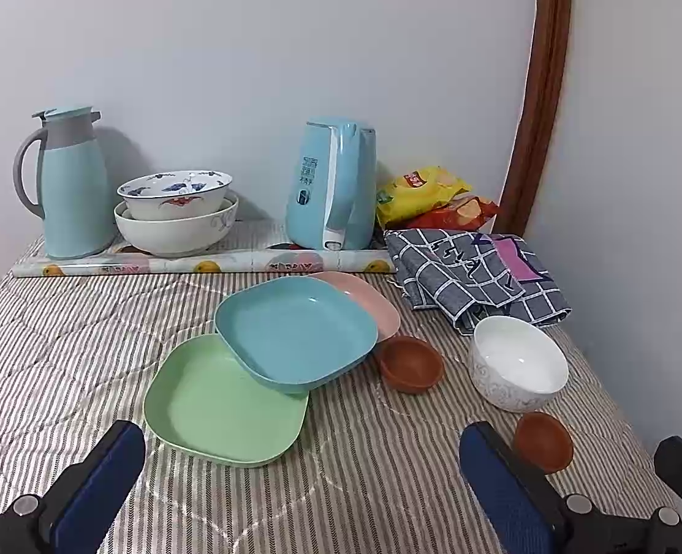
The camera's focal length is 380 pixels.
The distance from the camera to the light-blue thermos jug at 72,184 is 18 inches.
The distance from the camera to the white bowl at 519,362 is 16 inches.
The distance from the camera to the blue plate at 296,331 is 15 inches.
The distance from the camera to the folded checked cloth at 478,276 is 21 inches.
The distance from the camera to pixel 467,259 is 22 inches.
